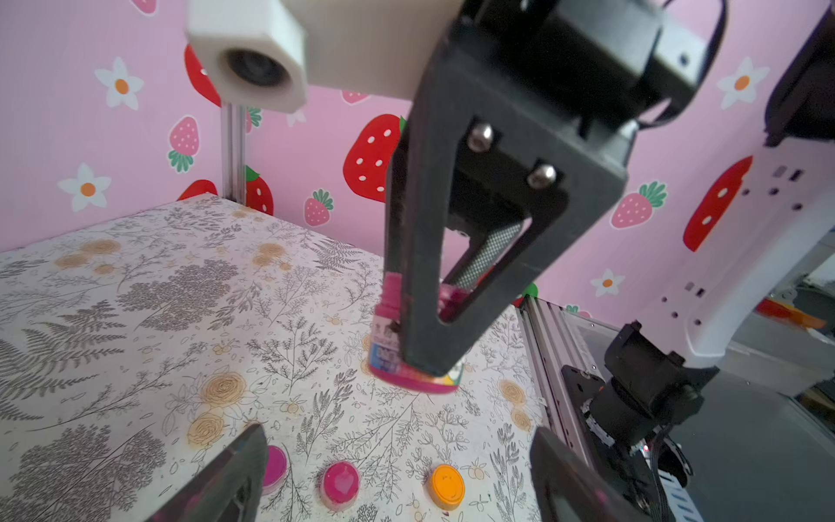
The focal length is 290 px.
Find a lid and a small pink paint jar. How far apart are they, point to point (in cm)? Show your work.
Lid: pixel (448, 481), depth ≈ 27.0 cm
Small pink paint jar: pixel (340, 477), depth ≈ 24.6 cm
Difference across the image ≈ 9.6 cm
Depth difference = 27.0 - 24.6 = 2.4 cm
Straight-line distance = sqrt(difference across the image^2 + depth difference^2) = sqrt(9.6^2 + 2.4^2) = 9.9 cm
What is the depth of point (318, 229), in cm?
67.8
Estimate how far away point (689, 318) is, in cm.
29.9
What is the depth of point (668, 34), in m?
0.074
